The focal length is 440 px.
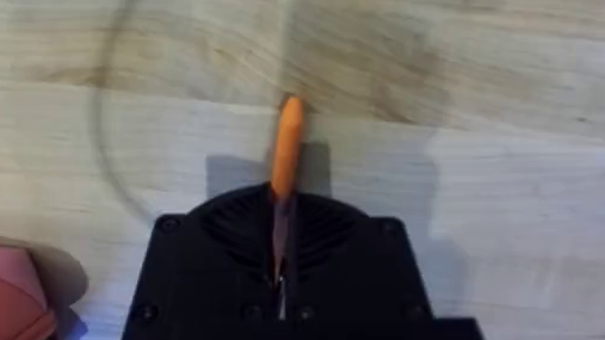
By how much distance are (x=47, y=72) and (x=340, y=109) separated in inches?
5.09

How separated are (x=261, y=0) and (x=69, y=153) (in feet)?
0.365

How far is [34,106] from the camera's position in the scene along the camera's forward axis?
0.187 metres

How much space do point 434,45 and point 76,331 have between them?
0.755 feet

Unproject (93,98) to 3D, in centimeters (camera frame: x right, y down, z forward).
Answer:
(-9.2, -3.2, 18.7)

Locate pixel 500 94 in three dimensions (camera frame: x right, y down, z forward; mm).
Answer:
(88, -34, 199)

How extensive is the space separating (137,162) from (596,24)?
0.687ft

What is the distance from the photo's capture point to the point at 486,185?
215 millimetres

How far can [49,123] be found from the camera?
190mm

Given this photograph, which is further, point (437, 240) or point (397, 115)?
point (437, 240)

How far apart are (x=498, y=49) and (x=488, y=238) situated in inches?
3.65

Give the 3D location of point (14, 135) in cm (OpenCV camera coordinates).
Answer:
(-13.1, -1.6, 19.1)

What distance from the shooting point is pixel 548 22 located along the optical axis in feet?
0.621

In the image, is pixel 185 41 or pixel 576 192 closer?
pixel 185 41

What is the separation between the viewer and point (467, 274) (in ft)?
0.764

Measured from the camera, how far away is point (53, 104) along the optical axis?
187 mm

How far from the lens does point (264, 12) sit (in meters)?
0.180

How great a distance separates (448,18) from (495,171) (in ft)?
0.249

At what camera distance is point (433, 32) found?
18.8 centimetres

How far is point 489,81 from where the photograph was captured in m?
0.197
